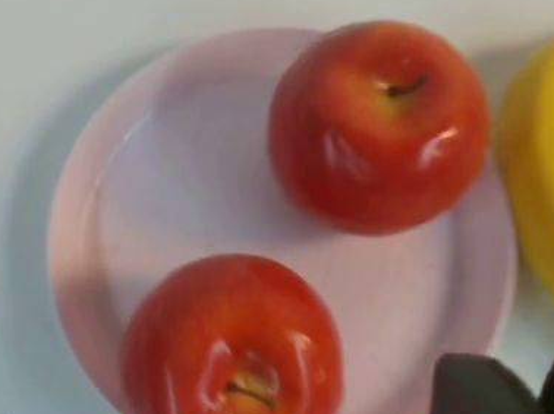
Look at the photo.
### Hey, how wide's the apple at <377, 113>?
~7.8 cm.

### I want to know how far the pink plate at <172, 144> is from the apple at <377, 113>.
~10.5 cm.

